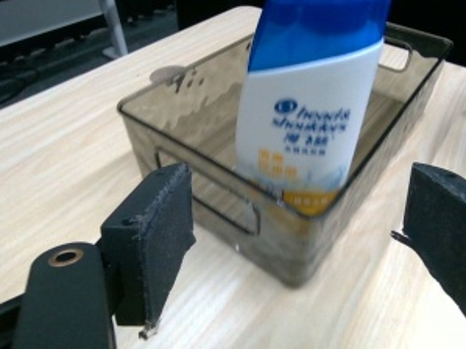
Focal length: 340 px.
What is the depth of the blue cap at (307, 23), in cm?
13.0
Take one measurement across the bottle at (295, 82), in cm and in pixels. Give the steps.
Real size ≈ 5.2 cm
Edges: (248, 72), (367, 99)
Apparent size = √((367 - 248)² + (99 - 72)²) = 122 px
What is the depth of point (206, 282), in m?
0.214
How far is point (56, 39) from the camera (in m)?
1.794
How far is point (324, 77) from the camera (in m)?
0.133
